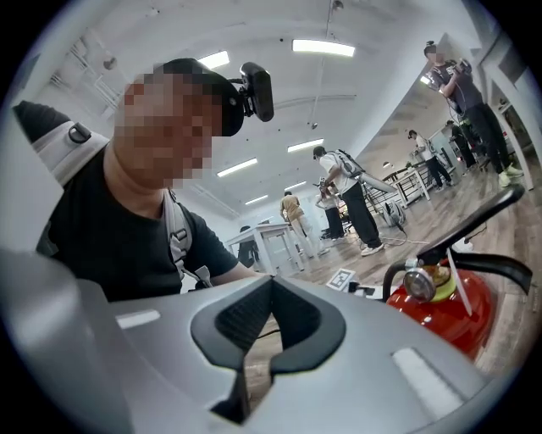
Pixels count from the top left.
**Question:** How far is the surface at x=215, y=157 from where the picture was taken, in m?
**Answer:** approx. 3.581 m

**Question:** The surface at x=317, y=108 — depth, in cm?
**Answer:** approx. 285.0 cm

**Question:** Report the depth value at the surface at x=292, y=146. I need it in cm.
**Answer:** approx. 329.6 cm

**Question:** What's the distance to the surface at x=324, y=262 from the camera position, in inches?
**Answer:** approx. 66.1 in

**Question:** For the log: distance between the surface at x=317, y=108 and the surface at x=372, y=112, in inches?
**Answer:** approx. 60.0 in

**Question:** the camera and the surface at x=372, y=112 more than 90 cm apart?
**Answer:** yes

